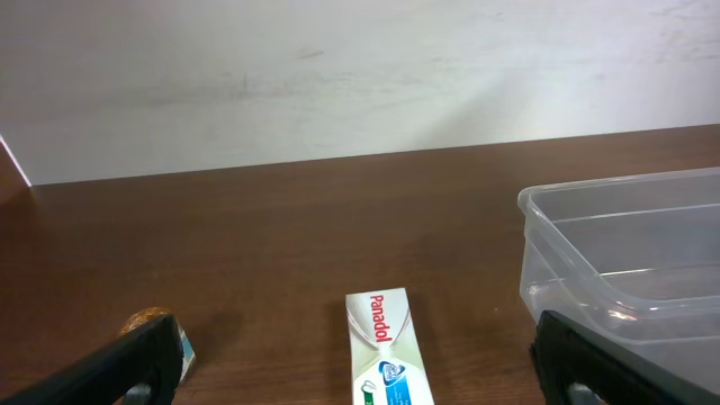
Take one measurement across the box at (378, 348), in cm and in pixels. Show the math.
Actual size ≈ 4.5 cm
Endpoints: (351, 350), (416, 346)
Size in pixels = √((416 − 351)² + (350 − 346)²) = 65 px
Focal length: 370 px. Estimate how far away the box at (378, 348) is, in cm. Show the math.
Depth = focal length × actual size / size in pixels = 370 × 4.5 / 65 = 25.6 cm
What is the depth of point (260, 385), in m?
0.266
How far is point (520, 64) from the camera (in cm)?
56.2
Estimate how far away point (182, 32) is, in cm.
51.1
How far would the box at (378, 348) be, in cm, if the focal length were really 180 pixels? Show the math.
Depth = focal length × actual size / size in pixels = 180 × 4.5 / 65 = 12.5 cm
